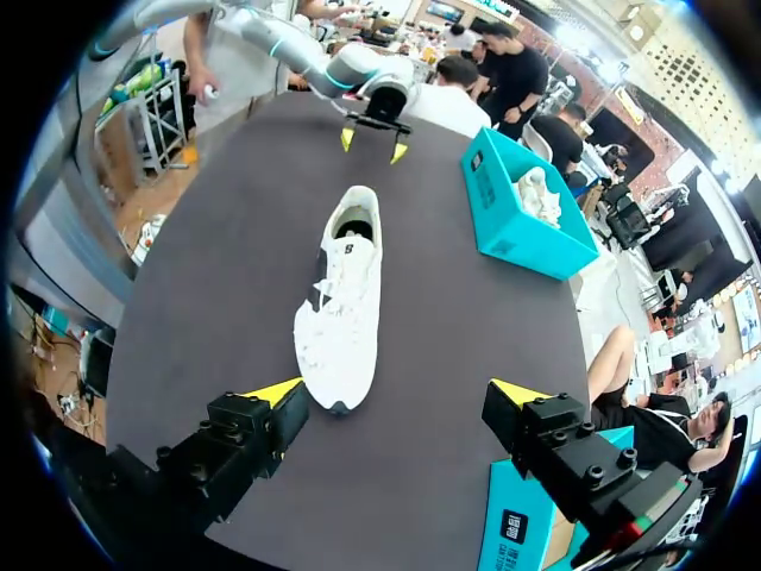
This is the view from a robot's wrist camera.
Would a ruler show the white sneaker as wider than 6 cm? yes
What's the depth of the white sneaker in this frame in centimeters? 27.8
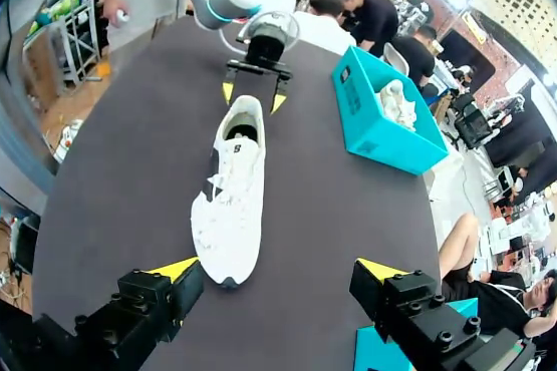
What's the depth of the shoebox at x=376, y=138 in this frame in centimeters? 45.0
